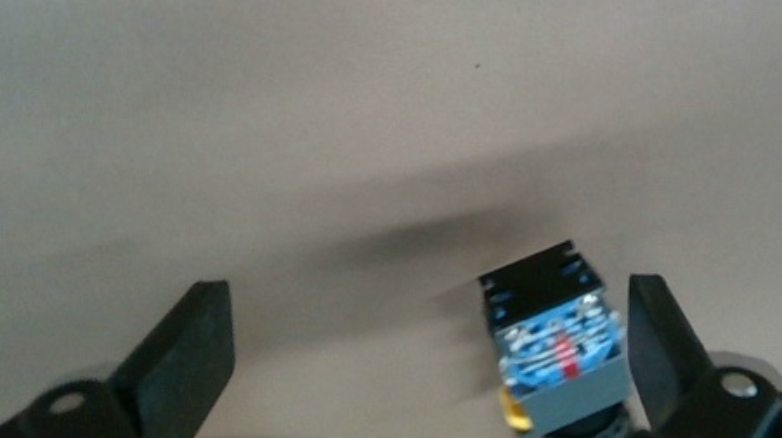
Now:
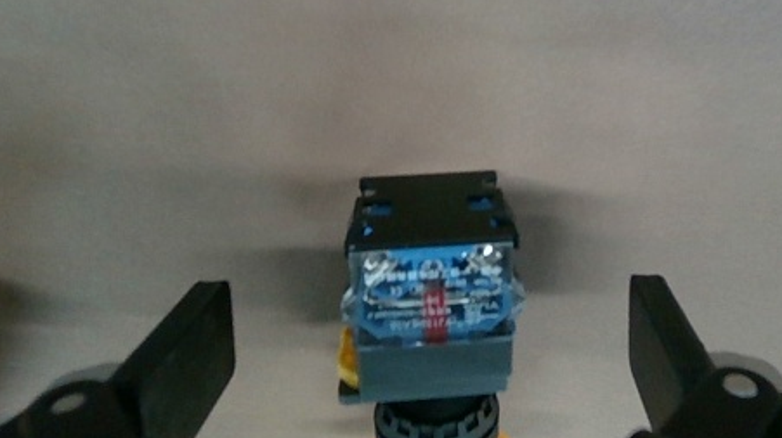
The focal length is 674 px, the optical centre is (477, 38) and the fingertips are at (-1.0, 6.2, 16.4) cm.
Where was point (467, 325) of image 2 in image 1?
[590, 356]
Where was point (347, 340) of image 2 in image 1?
[510, 395]
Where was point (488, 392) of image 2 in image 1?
[619, 400]
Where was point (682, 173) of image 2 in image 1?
[701, 194]
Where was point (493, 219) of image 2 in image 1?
[582, 275]
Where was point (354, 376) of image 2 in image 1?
[523, 421]
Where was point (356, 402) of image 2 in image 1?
out of view
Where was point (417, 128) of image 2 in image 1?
[505, 229]
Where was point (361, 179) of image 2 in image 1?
[478, 277]
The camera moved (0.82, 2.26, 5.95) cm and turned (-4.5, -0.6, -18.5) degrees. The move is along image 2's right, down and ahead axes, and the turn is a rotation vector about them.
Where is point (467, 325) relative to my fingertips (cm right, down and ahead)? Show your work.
In image 1: (590, 356)
Lens distortion: small
With the camera's turn undone = (590, 356) rotated by (4.5, 0.6, 18.5) degrees = (498, 314)
Parallax in x = 498 - 467 = 31 px
Pixels from centre = 498 - 477 = 21 px
Depth = (focal length * move right - pixels from centre * move ahead) / parallax = (674 * 0.82 - 21 * 5.95) / 31 = (552.68 - 124.95) / 31 = 427.73 / 31 = 13.8 cm
Right of the camera = (x - centre x) * depth / focal length = (467 - 477) * 13.8 / 674 = -0.2 cm
Down from the camera = (y - centre y) * depth / focal length = (325 - 38) * 13.8 / 674 = 5.9 cm
Offset = (right, down, depth) - fingertips = (-0.2, 5.9, 13.8) - (-1.0, 6.2, 16.4) = (0.8, -0.3, -2.6) cm
Would closing now pinch that exact spot? maybe
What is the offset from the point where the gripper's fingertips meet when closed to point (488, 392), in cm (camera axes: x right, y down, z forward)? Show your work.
In image 1: (619, 400)
Lens distortion: small
With the camera's turn undone = (619, 400) rotated by (4.5, 0.6, 18.5) degrees = (511, 362)
Parallax in y = 362 - 392 = -30 px
Pixels from centre = 362 - 38 = 324 px
Depth = (focal length * move down - pixels from centre * move ahead) / parallax = (674 * 2.26 - 324 * 5.95) / (-30) = (1523.24 - 1927.8) / (-30) = -404.56 / (-30) = 13.5 cm
Right of the camera = (x - centre x) * depth / focal length = (488 - 477) * 13.5 / 674 = 0.2 cm
Down from the camera = (y - centre y) * depth / focal length = (392 - 38) * 13.5 / 674 = 7.1 cm
Offset = (right, down, depth) - fingertips = (0.2, 7.1, 13.5) - (-1.0, 6.2, 16.4) = (1.2, 0.9, -2.9) cm
Would closing now pinch that exact spot? maybe
